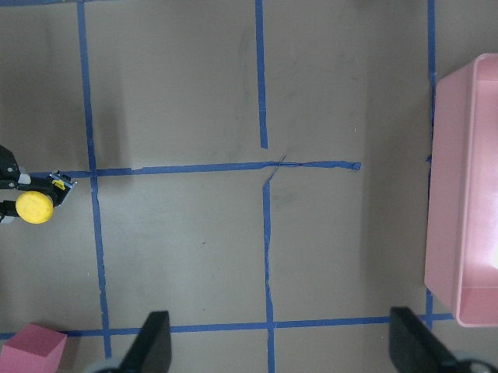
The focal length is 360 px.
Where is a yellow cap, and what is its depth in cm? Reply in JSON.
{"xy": [33, 205], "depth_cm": 39.6}
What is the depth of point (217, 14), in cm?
48.8
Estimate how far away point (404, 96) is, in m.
0.501
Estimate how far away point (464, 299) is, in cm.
50.0
